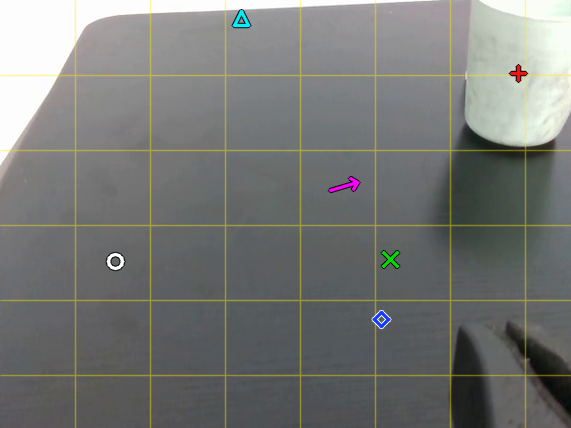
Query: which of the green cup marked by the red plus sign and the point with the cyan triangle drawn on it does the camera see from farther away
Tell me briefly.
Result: The point with the cyan triangle drawn on it is the more distant one.
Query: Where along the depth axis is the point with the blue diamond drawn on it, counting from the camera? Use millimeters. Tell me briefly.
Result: Approximately 249 mm.
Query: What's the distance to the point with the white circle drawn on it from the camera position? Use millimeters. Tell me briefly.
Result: I'd estimate 282 mm.
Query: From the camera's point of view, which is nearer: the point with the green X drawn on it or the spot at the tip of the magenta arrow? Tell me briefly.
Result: I'd say the point with the green X drawn on it.
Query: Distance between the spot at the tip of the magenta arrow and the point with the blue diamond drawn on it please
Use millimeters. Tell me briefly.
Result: Approximately 105 mm.
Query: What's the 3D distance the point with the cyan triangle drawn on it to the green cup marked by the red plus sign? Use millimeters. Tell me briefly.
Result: roughly 303 mm
